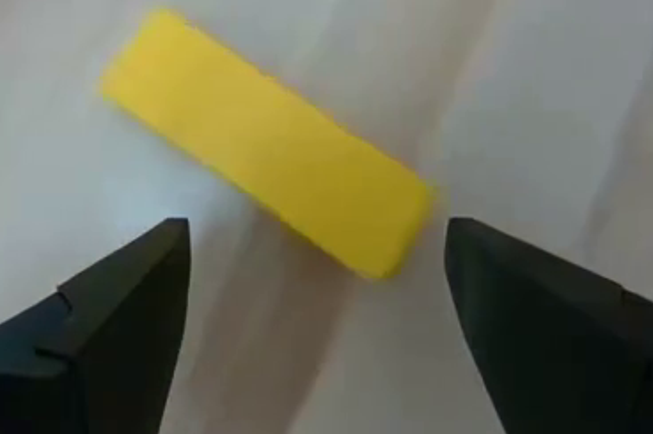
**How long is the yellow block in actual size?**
approx. 3.0 inches

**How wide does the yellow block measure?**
approx. 0.9 inches

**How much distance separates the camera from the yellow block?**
approx. 4.8 inches

